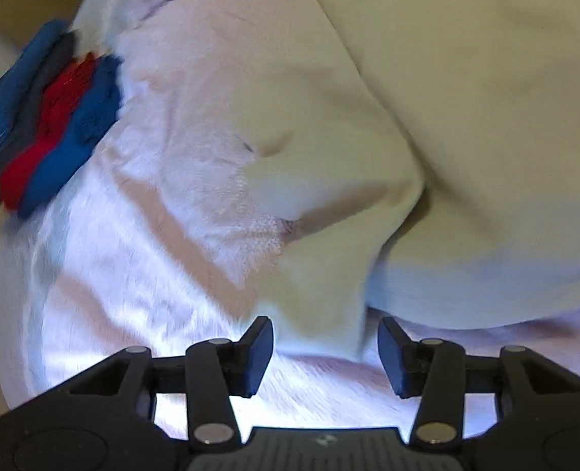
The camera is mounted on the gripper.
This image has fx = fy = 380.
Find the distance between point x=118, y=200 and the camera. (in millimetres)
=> About 402 millimetres from the camera.
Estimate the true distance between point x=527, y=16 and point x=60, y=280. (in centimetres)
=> Roughly 56 centimetres in a straight line.
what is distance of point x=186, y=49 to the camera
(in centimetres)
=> It's roughly 46 centimetres from the lens.
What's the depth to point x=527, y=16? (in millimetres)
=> It's roughly 215 millimetres from the lens.
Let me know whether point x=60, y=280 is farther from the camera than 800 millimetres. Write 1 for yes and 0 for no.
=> 0
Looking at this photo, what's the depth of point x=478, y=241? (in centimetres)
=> I'd say 19 centimetres.
